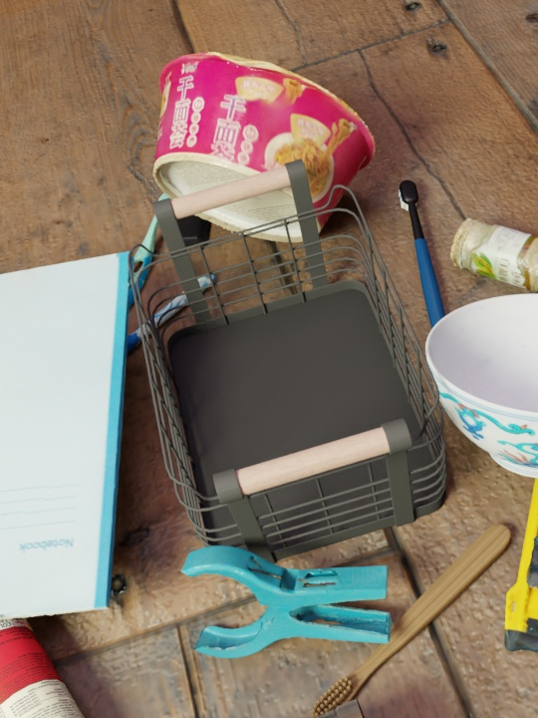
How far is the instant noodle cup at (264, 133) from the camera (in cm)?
71.2
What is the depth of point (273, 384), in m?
0.54
